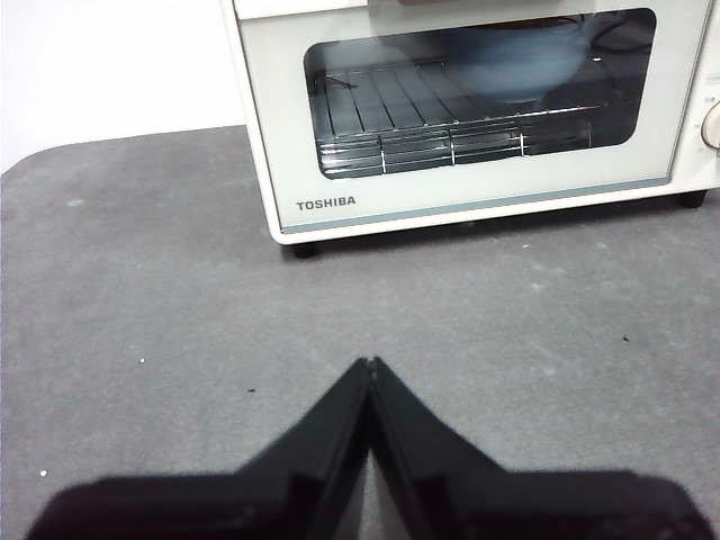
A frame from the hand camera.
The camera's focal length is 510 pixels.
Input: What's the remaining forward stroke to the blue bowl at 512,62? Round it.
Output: 25cm
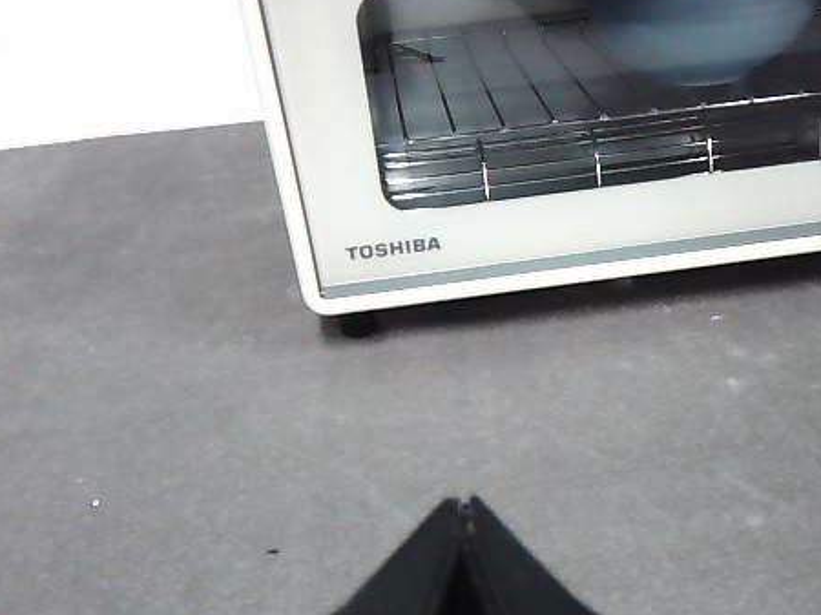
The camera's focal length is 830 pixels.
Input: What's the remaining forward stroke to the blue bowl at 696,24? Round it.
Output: 25cm
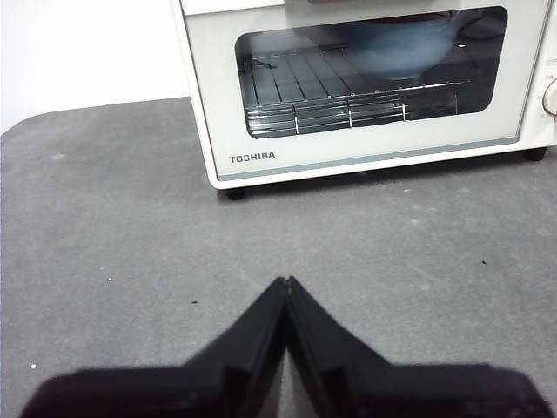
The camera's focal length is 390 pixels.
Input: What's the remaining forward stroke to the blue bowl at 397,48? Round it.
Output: 25cm
